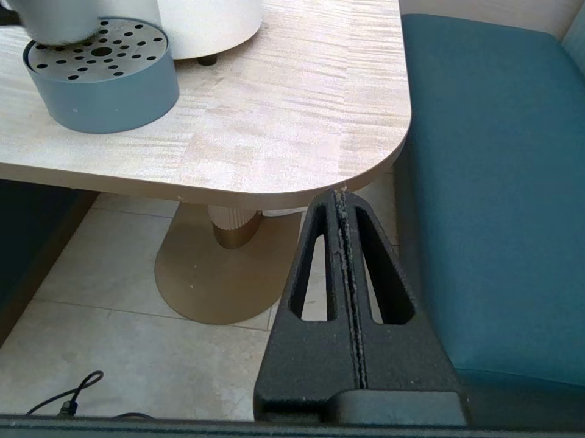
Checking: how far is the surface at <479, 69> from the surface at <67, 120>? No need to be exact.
~101cm.
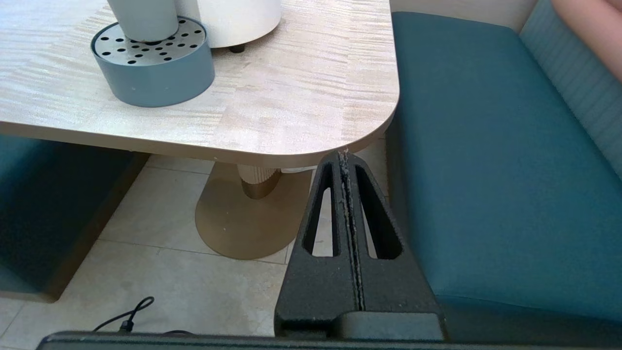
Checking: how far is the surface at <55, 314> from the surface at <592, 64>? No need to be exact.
~168cm.
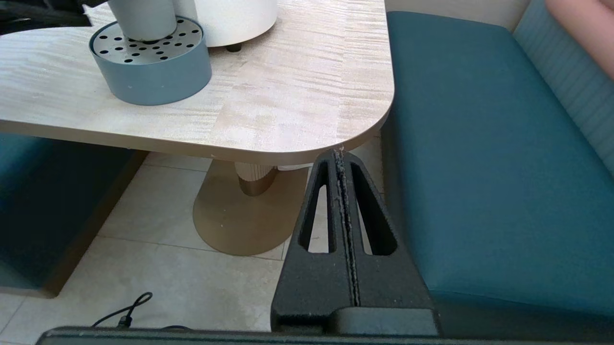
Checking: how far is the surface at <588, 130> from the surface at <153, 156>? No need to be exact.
~148cm.
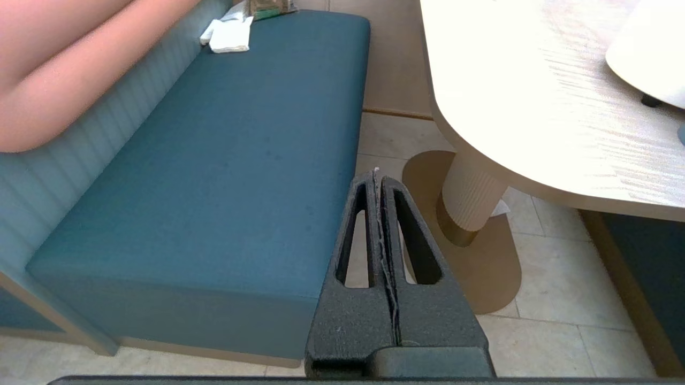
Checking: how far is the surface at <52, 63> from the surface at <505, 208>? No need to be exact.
~130cm.
